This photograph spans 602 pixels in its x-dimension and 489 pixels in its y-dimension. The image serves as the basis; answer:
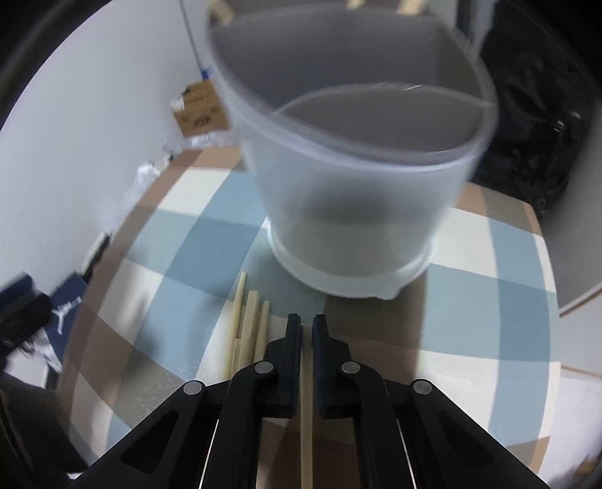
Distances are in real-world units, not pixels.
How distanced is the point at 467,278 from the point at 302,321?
0.120 m

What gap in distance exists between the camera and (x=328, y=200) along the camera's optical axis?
2.70 inches

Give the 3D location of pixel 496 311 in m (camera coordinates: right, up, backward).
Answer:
(0.134, -0.036, -0.120)

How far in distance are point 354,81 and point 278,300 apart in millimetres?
130

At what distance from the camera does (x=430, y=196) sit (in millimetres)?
65

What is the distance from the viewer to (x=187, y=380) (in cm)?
11.8

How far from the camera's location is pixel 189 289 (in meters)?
0.150

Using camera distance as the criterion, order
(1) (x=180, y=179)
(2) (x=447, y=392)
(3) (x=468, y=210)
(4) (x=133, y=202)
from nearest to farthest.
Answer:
(2) (x=447, y=392), (3) (x=468, y=210), (1) (x=180, y=179), (4) (x=133, y=202)

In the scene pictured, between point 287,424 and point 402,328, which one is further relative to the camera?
point 402,328

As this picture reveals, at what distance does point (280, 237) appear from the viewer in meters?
0.120

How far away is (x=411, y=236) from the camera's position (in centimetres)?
8.9

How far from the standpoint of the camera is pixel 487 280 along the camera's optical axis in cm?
13.3

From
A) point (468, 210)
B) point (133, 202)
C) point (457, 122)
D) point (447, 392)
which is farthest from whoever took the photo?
point (133, 202)

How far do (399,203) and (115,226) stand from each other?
88.1 cm

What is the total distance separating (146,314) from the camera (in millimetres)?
142

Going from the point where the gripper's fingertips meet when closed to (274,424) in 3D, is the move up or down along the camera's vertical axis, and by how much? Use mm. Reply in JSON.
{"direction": "down", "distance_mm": 54}

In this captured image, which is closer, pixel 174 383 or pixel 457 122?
pixel 457 122

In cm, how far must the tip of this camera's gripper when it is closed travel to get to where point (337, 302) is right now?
2.3

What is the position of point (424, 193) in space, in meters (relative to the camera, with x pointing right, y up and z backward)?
(0.036, 0.021, -0.063)

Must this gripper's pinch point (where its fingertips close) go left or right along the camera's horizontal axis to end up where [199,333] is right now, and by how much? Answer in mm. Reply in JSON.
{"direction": "left", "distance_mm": 72}

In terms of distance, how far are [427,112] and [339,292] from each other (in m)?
0.099

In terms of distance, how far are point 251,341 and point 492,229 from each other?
0.694 ft

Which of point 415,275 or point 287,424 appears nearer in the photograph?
point 287,424

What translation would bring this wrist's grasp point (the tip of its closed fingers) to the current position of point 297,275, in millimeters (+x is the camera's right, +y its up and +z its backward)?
(-7, 28, -9)

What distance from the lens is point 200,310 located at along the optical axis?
142mm

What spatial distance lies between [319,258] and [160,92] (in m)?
1.118

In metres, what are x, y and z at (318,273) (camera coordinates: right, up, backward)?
(0.006, -0.007, -0.126)
